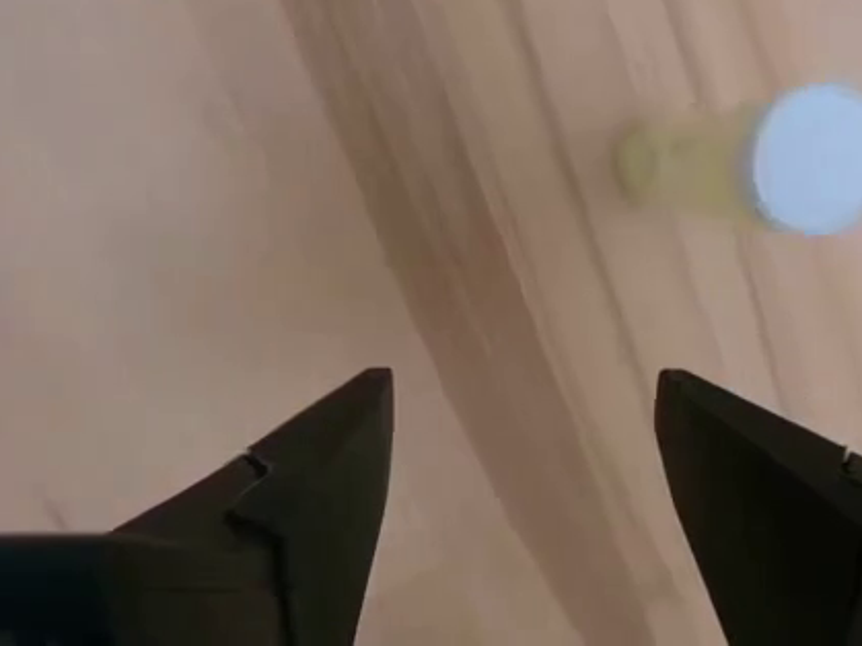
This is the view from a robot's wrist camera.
the bottle at 784,161 lateral side vs the fingertips - right
Up/down to aim the gripper at the bottle at 784,161 (camera frame) - up
forward gap from fingertips along the approach axis to the bottle at 784,161 - 20 mm
